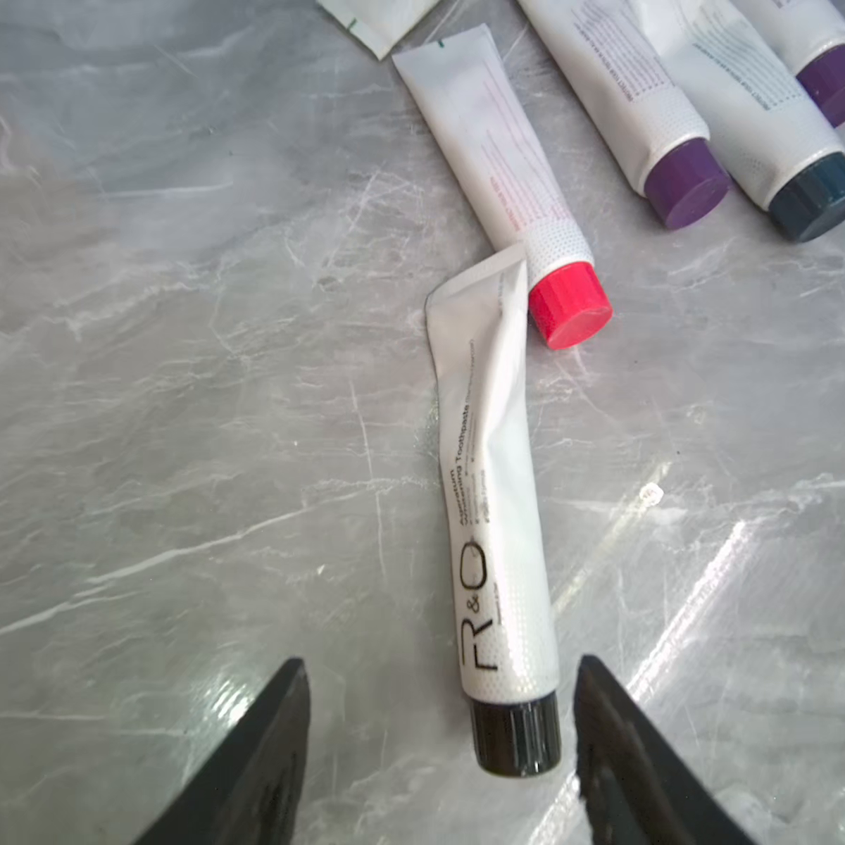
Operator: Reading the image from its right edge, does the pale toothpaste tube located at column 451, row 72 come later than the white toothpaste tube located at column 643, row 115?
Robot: Yes
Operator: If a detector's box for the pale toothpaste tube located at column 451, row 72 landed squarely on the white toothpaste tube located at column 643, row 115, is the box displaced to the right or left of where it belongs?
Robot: Right
